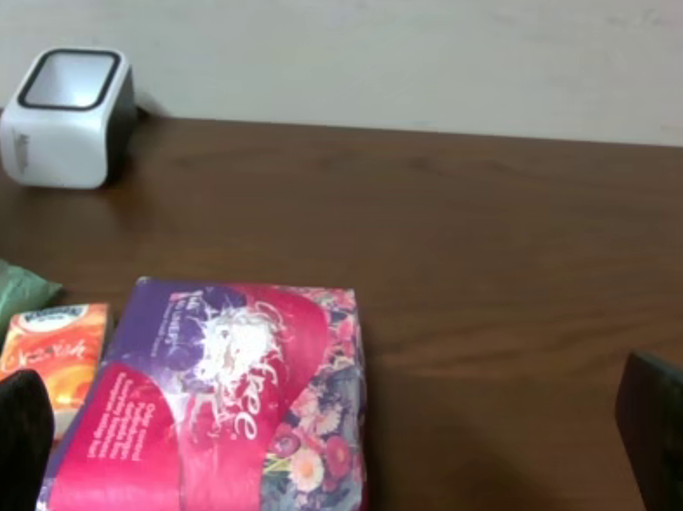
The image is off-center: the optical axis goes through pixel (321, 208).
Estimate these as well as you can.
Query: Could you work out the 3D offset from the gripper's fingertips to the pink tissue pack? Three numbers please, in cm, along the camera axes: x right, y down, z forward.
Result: (-4.1, 5.2, 11.7)
